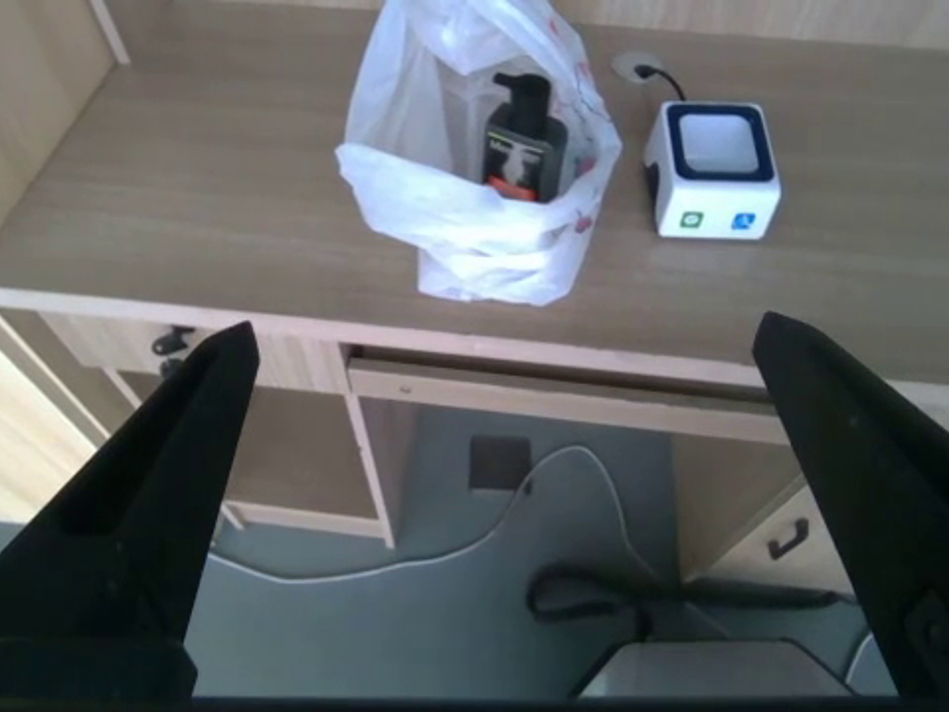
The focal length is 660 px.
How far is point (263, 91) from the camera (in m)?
0.71
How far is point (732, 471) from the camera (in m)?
0.93
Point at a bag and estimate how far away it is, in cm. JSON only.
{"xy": [503, 246], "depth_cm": 47.3}
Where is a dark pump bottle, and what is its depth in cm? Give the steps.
Pixel: (524, 141)
Edges: (487, 130), (565, 143)
Apparent size = √((565 − 487)² + (143 − 130)²) = 79 px
Physical size ≈ 6.3 cm
Distance = focal length × physical size / apparent size = 660 × 6.3 / 79 = 52.6 cm
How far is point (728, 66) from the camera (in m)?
0.74
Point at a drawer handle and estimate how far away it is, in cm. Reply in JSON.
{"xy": [779, 550], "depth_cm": 84.6}
